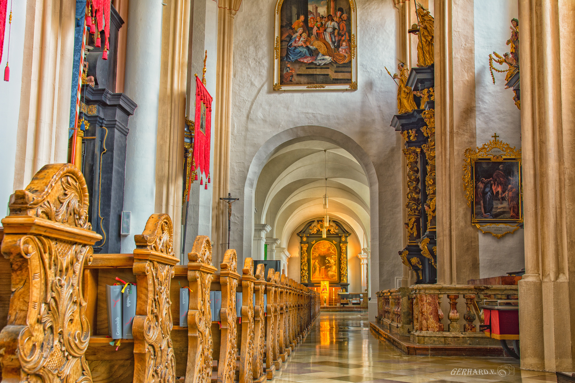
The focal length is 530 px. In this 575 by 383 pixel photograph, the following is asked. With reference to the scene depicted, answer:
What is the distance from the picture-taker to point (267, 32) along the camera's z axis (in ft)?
47.5

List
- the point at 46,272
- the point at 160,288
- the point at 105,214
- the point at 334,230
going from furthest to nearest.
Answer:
the point at 334,230 → the point at 105,214 → the point at 160,288 → the point at 46,272

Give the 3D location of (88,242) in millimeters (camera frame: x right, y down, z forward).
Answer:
(-668, 172, 1762)

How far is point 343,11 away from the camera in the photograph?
14.5 metres

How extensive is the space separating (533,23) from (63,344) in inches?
208

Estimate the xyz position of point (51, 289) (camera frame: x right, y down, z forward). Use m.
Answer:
(-0.69, 0.29, 1.55)

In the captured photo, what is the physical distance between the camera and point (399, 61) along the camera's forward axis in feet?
41.5

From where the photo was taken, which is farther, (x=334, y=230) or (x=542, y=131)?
(x=334, y=230)

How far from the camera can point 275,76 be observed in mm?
14195

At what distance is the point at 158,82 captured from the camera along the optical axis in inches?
305

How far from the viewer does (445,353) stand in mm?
6266

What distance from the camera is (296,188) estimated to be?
23031mm

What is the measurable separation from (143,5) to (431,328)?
5.94 meters

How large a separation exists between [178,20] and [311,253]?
988 inches

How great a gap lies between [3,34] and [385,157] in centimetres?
1108

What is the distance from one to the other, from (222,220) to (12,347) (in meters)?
12.0

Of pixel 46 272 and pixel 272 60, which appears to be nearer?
pixel 46 272

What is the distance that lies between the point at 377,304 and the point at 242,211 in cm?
434

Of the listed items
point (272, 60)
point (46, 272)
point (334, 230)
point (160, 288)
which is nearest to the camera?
point (46, 272)

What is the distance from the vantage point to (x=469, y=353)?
20.3 feet

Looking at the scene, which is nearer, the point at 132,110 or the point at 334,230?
the point at 132,110

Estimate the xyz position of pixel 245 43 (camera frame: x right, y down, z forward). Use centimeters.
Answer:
(-115, -405, 1441)

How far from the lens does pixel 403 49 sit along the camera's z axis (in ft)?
45.1
